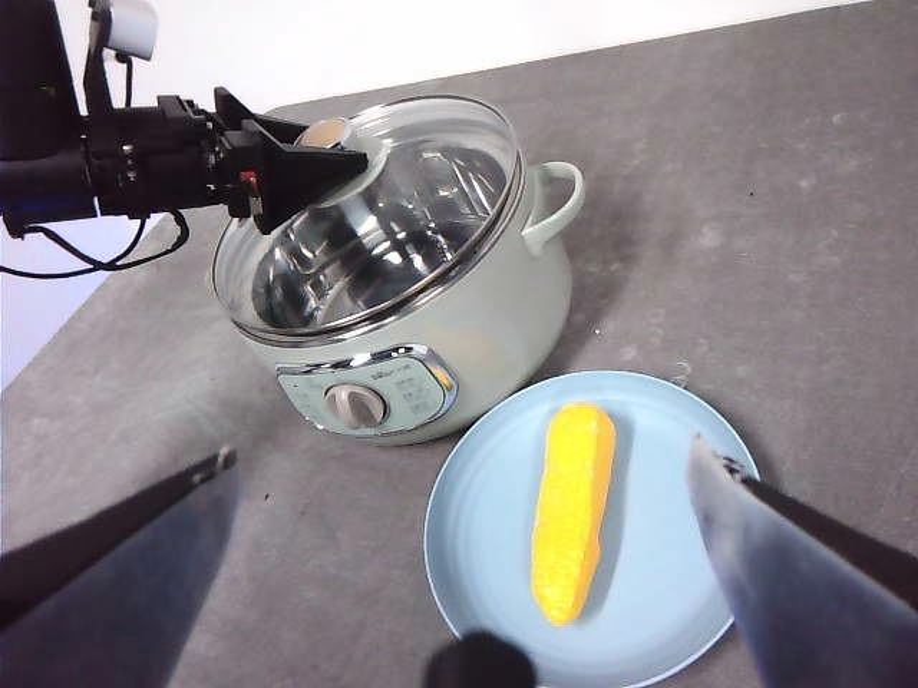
- Teleop here, how wide is the corn so I can set the jaws?
- roughly 3.7cm
- What does the corn measure lengthwise?
- About 12.9cm.
- From the corn near x=574, y=510, how far is the plate near x=474, y=552?
- Just about 7.9cm.
- How far away from the viewer does the corn sit?
- It's roughly 36.3cm from the lens.
- i need the depth for the plate
- The camera is 40.5cm from the plate.
